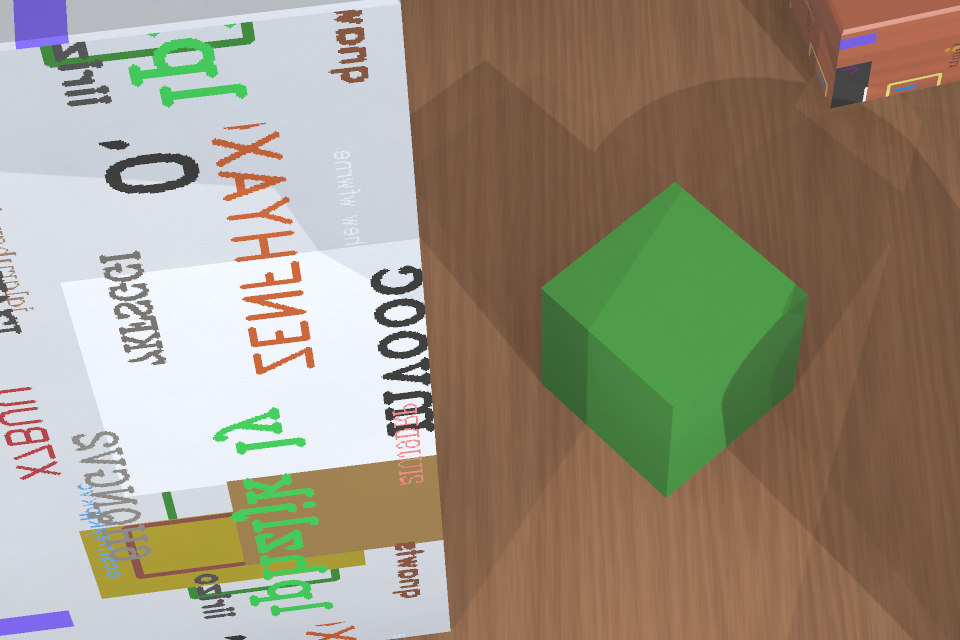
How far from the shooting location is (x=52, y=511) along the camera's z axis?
47.0cm

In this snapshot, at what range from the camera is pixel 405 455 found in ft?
1.542

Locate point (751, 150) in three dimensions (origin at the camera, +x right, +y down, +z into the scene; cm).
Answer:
(6.3, -3.9, 59.9)

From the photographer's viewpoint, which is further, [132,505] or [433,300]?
[433,300]

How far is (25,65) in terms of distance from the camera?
1.186 ft

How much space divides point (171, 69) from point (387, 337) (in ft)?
0.274

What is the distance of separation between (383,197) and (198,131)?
3.5 centimetres

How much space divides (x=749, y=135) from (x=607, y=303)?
8.8cm

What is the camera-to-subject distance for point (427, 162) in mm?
600

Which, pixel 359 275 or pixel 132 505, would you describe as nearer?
pixel 359 275

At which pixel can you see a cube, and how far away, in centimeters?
(670, 338), 52.7 centimeters

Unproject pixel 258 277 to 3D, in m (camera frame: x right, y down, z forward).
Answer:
(-0.036, -0.007, 0.414)

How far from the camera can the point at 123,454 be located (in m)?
0.456

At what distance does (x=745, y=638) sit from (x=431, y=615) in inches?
2.58

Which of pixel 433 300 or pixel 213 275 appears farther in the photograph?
pixel 433 300

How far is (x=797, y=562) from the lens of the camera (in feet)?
1.781

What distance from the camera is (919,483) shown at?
21.73 inches

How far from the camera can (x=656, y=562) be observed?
54.4 cm
